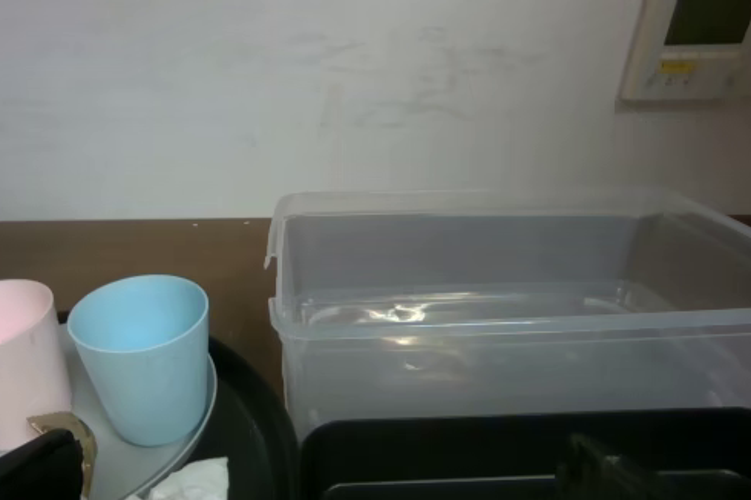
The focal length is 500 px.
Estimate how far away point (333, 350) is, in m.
0.25
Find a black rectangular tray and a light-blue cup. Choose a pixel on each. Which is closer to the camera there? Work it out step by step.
Black rectangular tray: pixel (434, 485), depth ~ 28.5 cm
Light-blue cup: pixel (138, 321), depth ~ 31.9 cm
Depths: 28.5 < 31.9
Answer: black rectangular tray
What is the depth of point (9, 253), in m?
0.56
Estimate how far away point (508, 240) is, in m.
0.42
